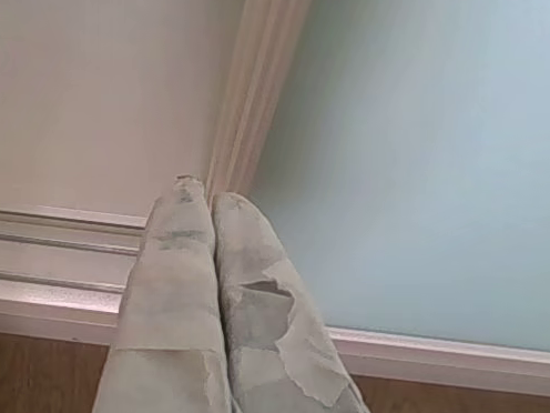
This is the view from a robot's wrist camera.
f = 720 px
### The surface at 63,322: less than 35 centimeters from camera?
No.

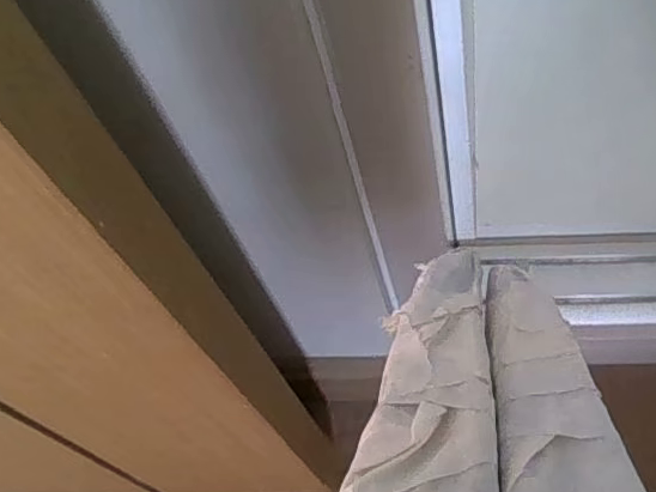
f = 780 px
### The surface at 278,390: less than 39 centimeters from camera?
No.

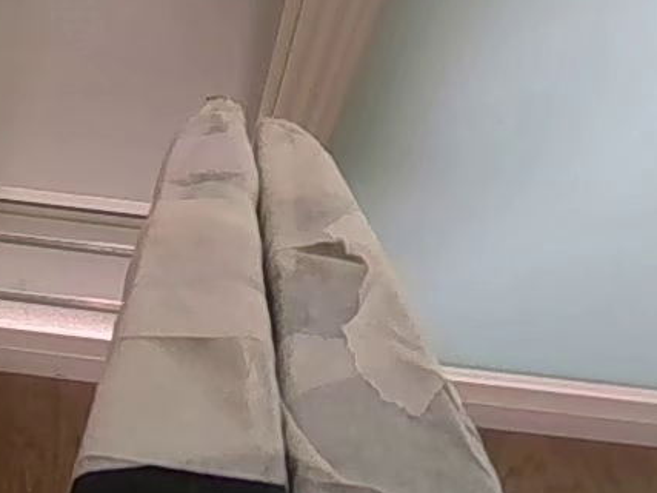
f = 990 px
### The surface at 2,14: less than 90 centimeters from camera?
Yes.

